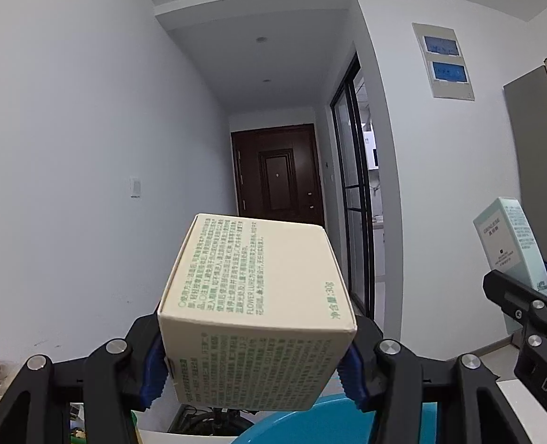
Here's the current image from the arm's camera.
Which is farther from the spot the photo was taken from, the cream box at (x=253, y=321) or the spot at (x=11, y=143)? the spot at (x=11, y=143)
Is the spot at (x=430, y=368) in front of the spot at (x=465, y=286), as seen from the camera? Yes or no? yes
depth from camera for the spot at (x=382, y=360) around 7.3 cm
